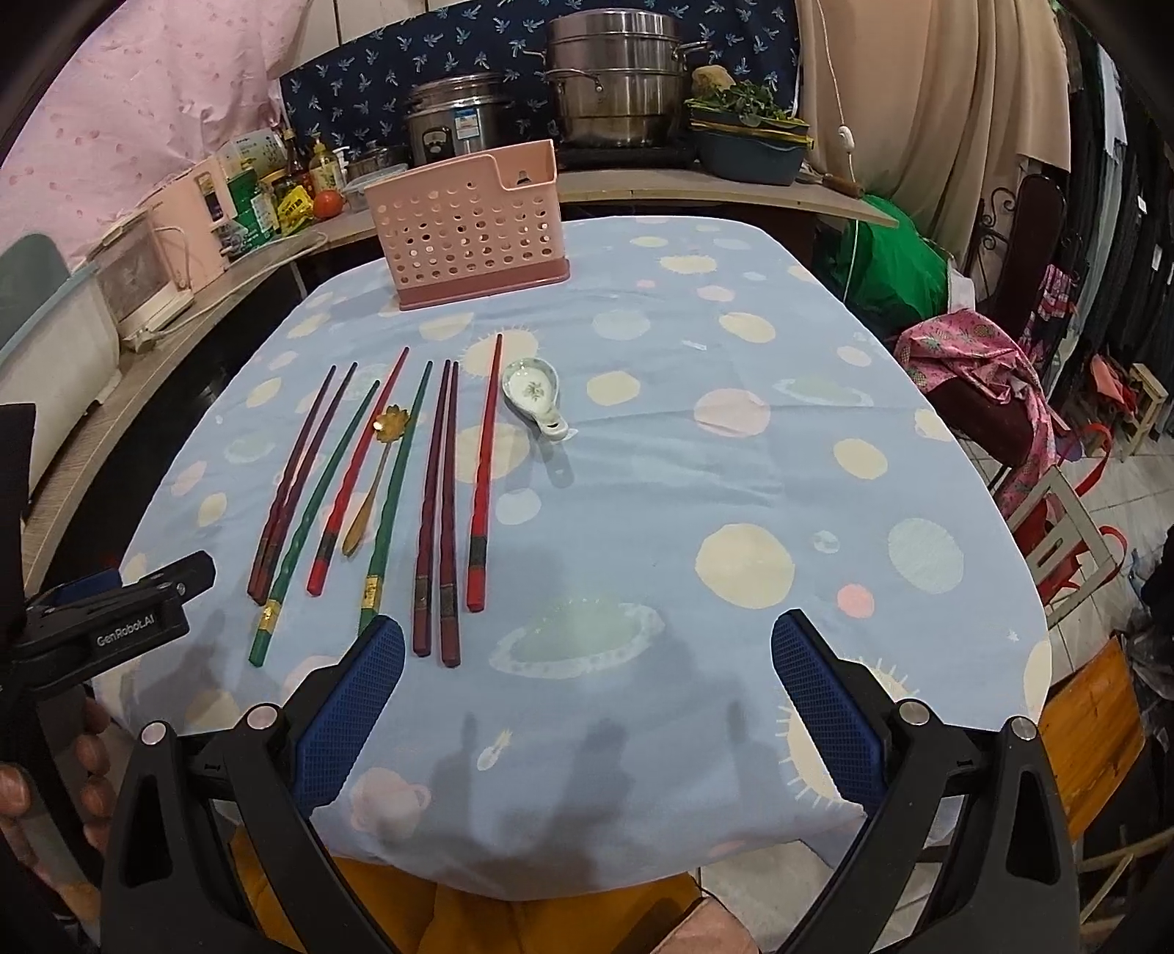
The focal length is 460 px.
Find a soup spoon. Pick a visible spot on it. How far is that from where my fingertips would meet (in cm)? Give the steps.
Where the fingertips would meet: pixel (593, 618), depth: about 12.9 cm
Soup spoon: pixel (536, 397), depth: about 29.5 cm
Ahead = object depth - fingertip depth = 29.5 - 12.9 = 16.6 cm
Right of the fingertips: about -3.6 cm
Down from the fingertips: about -10.0 cm
Total distance = sqrt(ahead^2 + right^2 + down^2) = sqrt(16.6^2 + (-3.6)^2 + (-10.0)^2) = 19.7 cm
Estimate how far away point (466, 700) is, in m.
0.174
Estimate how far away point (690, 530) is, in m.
0.220
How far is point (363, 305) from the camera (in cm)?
46.0
